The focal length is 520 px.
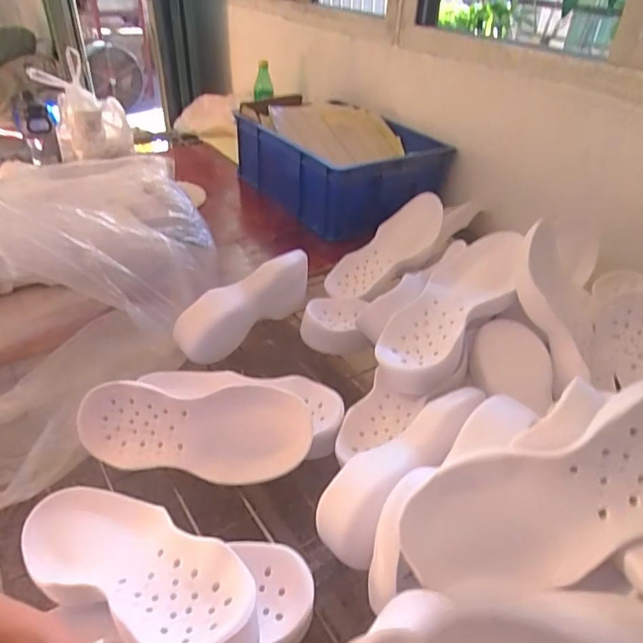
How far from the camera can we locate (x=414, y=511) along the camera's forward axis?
0.43 meters

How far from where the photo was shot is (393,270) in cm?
96.8

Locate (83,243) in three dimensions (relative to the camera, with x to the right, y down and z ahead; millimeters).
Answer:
(-355, -117, 772)

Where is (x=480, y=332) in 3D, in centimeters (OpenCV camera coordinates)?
(23.3, 1.5, 75.8)

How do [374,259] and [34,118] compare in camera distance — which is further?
[34,118]

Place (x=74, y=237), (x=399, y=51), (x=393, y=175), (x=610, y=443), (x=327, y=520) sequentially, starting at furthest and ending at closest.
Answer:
1. (x=399, y=51)
2. (x=393, y=175)
3. (x=74, y=237)
4. (x=327, y=520)
5. (x=610, y=443)

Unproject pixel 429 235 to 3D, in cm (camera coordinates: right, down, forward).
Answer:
(20.0, -16.1, 96.3)

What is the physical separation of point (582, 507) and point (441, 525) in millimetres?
113

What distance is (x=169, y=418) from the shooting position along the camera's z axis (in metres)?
0.66

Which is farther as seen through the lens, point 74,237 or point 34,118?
point 34,118

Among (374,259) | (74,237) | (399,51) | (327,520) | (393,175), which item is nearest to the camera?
(327,520)

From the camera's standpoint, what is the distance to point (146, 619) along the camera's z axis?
1.433ft

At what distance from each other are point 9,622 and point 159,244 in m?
0.66

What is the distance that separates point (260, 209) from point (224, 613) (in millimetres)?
1007

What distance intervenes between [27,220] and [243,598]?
61.7 centimetres

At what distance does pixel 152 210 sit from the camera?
1000 millimetres

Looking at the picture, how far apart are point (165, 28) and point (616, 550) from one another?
2592 millimetres

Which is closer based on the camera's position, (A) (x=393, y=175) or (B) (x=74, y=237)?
(B) (x=74, y=237)

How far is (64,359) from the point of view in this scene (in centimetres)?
81.3

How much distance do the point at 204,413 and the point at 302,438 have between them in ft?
0.43

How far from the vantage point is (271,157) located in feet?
4.05

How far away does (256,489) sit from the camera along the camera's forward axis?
70.1 cm

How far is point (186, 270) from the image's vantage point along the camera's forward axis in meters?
0.89
